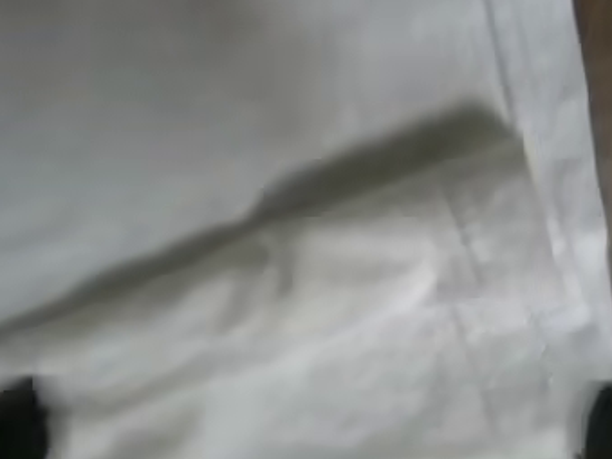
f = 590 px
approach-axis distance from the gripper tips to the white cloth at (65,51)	3.7 inches.
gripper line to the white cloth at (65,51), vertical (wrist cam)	Up by 1.5 inches.
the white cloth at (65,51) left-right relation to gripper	Left.
